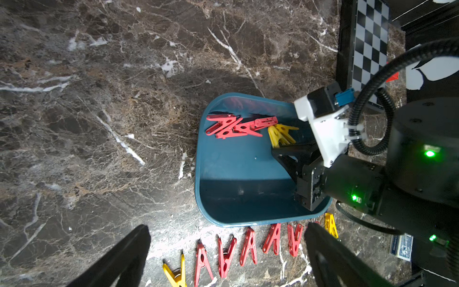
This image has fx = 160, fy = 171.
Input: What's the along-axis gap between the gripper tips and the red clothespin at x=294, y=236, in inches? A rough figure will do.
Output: Roughly 5 inches.
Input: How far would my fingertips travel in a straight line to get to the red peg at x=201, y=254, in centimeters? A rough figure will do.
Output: 20 centimeters away.
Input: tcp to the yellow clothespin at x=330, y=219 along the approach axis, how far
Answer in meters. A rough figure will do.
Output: 0.17 meters in the pointing direction.
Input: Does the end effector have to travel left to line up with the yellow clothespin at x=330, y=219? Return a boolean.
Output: False
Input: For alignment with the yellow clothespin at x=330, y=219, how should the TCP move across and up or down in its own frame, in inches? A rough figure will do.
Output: It's 9 inches right and 8 inches down.
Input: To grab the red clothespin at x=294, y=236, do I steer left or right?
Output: Right for the red clothespin at x=294, y=236.
